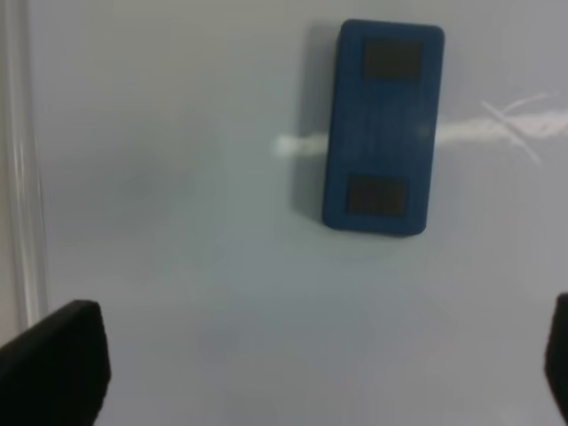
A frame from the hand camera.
> how wide the eraser seen at (x=384, y=127) is?
[A] 3.1cm [B] 5.4cm
[B] 5.4cm
> length the eraser seen at (x=384, y=127) please
[A] 10.7cm [B] 5.5cm
[A] 10.7cm
> For this image, determine the depth of the eraser seen at (x=384, y=127).
[A] 9.1cm [B] 27.9cm [C] 15.9cm [D] 48.8cm
[B] 27.9cm
